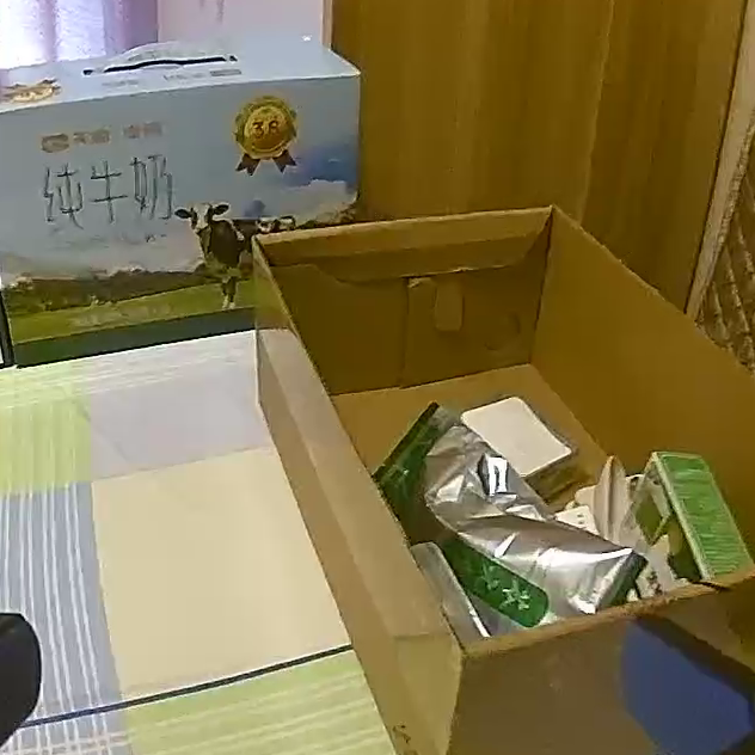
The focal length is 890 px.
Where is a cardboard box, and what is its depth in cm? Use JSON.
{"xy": [136, 178], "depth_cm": 58.6}
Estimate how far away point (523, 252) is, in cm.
58.3
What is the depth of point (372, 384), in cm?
61.5
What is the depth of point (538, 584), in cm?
37.9
